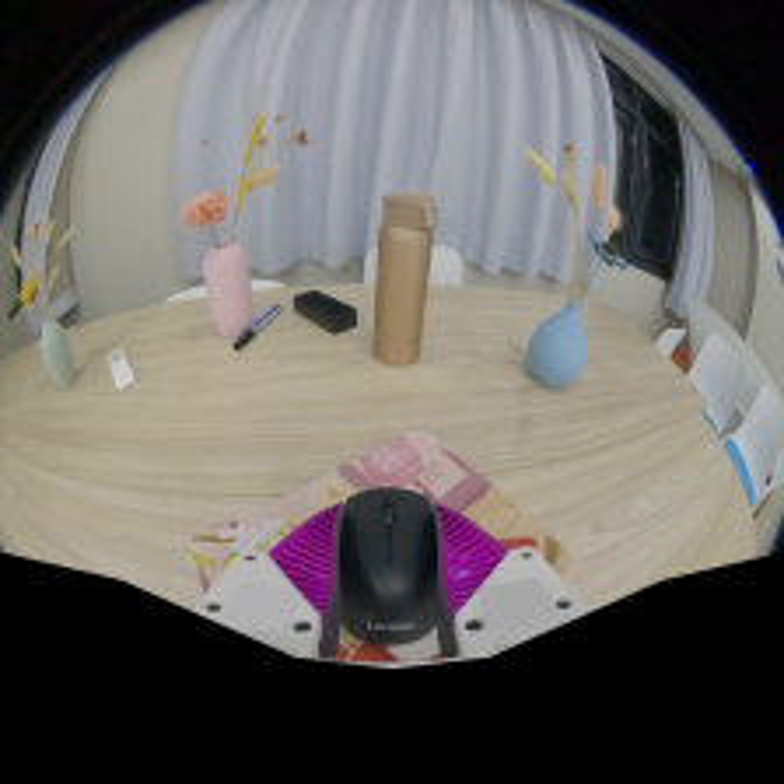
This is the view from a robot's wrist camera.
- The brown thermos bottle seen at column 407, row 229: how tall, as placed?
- 8.2 inches
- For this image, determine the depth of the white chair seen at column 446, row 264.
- 39.4 inches
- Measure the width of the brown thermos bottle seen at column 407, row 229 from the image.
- 2.2 inches
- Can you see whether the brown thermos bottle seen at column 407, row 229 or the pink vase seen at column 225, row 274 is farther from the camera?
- the pink vase
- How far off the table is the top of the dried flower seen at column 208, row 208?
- 8.9 inches
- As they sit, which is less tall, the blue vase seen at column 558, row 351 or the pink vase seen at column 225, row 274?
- the blue vase
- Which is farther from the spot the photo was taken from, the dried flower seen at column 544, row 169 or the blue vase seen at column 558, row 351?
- the blue vase
